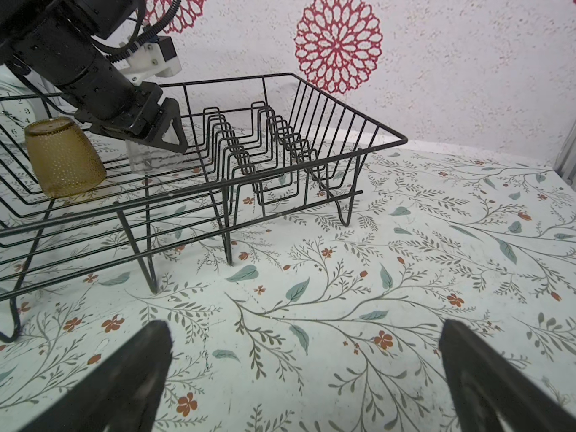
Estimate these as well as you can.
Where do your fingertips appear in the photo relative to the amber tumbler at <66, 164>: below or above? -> below
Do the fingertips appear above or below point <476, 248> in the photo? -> below
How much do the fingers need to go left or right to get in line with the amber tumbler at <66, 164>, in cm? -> 30.6 left
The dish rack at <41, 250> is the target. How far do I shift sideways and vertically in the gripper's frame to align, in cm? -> 30.6 left and 12.6 down
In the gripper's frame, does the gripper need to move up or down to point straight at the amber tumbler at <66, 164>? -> down
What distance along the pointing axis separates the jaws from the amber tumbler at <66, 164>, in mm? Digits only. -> 261
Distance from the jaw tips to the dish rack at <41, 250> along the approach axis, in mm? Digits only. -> 189
